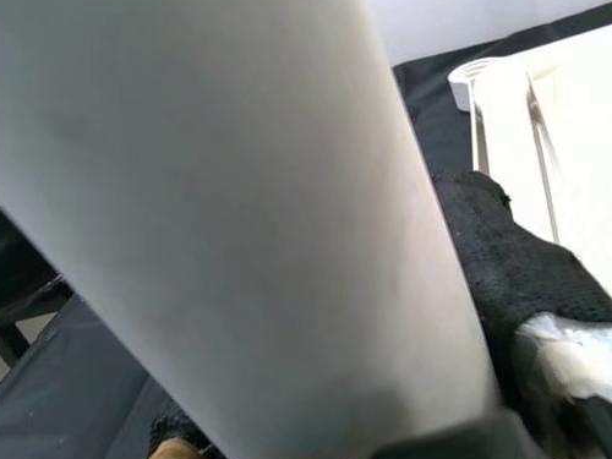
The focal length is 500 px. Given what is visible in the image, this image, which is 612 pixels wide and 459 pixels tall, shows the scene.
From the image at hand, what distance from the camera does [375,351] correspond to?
0.063 metres

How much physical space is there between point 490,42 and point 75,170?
2.251ft

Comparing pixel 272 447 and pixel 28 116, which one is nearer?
pixel 28 116

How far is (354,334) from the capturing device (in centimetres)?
6.1

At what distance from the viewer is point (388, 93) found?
6.1 centimetres

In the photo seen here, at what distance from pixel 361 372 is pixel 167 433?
0.104 feet

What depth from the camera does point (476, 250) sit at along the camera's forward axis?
0.069 m

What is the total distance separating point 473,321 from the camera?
0.068 metres

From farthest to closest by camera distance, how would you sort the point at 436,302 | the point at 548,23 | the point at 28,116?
the point at 548,23
the point at 436,302
the point at 28,116

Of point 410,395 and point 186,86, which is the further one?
point 410,395

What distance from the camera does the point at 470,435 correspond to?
51 mm

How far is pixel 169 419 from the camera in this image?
0.076 m

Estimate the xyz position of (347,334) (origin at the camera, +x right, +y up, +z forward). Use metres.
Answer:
(0.005, -0.013, 0.061)

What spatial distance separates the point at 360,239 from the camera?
0.059 m

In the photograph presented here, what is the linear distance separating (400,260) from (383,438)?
27mm

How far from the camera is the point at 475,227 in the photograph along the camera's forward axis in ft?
0.240

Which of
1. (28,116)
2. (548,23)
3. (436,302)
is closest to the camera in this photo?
(28,116)

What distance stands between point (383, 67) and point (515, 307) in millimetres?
36

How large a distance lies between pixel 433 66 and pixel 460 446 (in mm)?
631

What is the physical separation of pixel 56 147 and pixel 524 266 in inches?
2.27

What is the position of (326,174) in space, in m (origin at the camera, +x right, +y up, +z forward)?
(0.002, 0.006, 0.055)

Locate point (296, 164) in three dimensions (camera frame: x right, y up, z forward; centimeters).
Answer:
(-0.1, 0.7, 5.3)

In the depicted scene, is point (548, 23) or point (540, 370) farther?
point (548, 23)
